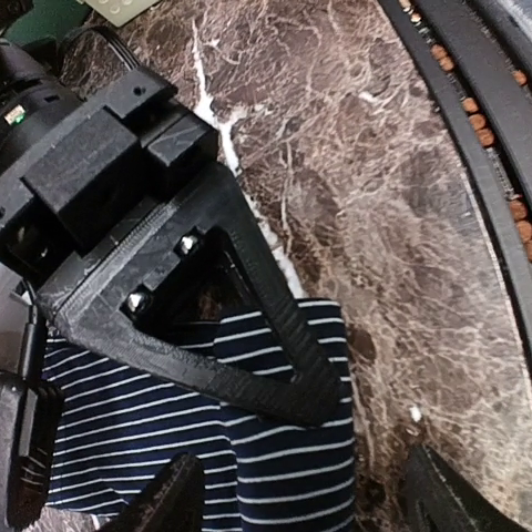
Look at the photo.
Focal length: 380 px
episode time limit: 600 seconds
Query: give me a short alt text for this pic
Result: black robot gripper over striped fabric on brown marbled surface
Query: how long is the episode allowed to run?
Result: 600 seconds
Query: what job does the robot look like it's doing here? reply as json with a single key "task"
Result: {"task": "handling or folding a striped cloth"}
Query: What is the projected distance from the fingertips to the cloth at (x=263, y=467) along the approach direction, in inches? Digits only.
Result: 0.2
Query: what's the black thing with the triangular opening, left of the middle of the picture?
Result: a robot gripper
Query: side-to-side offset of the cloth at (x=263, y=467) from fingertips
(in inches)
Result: left 0.5
